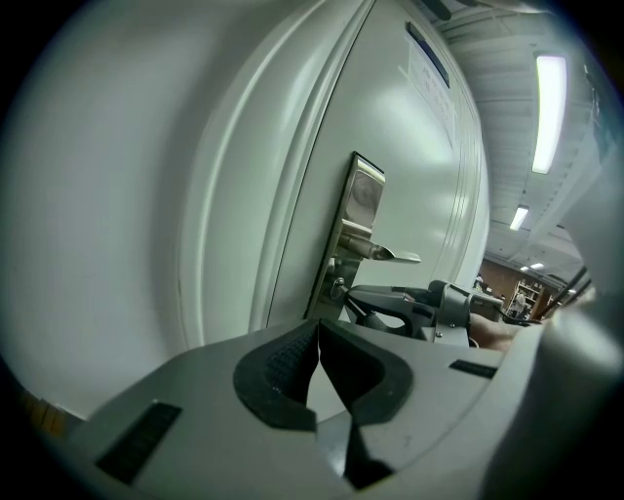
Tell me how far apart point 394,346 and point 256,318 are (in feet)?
0.588

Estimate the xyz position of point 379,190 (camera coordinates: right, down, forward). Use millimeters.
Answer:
(104, -90, 211)

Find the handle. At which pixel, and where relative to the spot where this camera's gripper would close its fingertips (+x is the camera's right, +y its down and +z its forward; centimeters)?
(396,257), offset (10.0, -4.2, 6.6)

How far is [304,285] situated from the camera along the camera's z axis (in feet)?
0.689

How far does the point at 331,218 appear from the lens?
0.649ft

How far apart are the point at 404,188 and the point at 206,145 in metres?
0.314

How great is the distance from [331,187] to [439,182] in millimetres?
371

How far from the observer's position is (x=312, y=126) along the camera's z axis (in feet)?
0.480

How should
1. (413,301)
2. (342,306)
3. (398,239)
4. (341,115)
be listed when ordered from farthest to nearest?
(398,239) → (342,306) → (341,115) → (413,301)

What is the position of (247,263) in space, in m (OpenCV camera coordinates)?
(-0.072, 0.016, 0.152)

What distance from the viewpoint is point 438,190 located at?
1.070ft

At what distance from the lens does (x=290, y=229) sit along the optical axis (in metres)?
0.177

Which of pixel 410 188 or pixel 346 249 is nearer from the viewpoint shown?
pixel 346 249

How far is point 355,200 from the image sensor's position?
0.644ft

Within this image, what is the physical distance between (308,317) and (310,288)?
0.174 feet

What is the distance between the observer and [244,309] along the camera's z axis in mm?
166

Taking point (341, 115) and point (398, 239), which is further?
point (398, 239)

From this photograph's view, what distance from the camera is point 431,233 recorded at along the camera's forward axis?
0.361m
